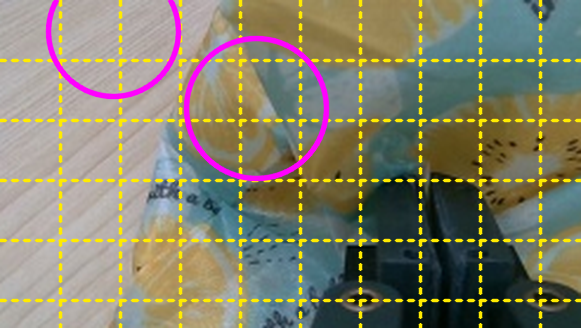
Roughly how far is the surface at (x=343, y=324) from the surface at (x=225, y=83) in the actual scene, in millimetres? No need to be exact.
roughly 54 mm
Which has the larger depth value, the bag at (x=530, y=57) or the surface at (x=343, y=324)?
The bag at (x=530, y=57) is the farther one.
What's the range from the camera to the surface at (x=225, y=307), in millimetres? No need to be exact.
Somewhere near 104 mm.
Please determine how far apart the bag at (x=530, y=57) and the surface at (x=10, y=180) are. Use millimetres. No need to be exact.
I get 160 mm.
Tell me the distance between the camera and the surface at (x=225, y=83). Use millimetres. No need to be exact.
101 mm, roughly.
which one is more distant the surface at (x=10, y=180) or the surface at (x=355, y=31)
The surface at (x=10, y=180) is further.
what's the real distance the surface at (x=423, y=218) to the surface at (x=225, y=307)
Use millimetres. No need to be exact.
My estimate is 44 mm.
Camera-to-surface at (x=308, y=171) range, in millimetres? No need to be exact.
The surface at (x=308, y=171) sits about 96 mm away.
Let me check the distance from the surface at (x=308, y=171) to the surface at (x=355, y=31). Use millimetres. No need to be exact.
About 28 mm apart.
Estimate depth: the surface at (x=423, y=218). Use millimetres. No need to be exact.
87 mm from the camera.
